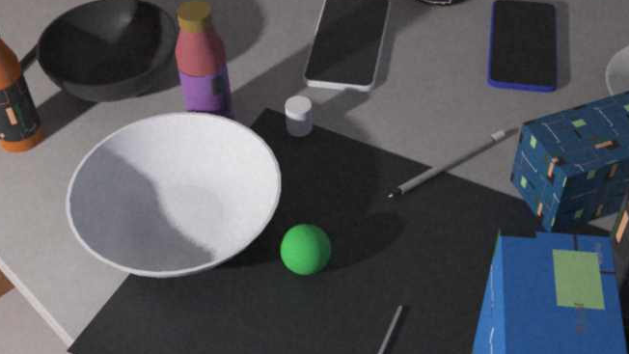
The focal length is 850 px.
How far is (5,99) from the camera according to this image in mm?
783

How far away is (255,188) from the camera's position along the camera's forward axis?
0.768 metres

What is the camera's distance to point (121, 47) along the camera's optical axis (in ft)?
3.043

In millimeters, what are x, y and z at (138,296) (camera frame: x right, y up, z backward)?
(-150, -102, -716)

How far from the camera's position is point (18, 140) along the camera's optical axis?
0.822 meters

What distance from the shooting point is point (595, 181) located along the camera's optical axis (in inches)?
28.11

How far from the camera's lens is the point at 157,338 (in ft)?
2.260

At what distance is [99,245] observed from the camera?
72.0cm

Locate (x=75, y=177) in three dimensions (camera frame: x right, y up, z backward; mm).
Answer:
(-211, -1, -745)

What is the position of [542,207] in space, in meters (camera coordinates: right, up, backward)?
(0.200, -0.027, -0.747)

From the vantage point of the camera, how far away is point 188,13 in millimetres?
745

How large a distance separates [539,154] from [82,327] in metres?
0.411

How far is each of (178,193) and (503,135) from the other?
1.040 ft

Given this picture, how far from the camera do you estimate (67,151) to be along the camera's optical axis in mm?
833
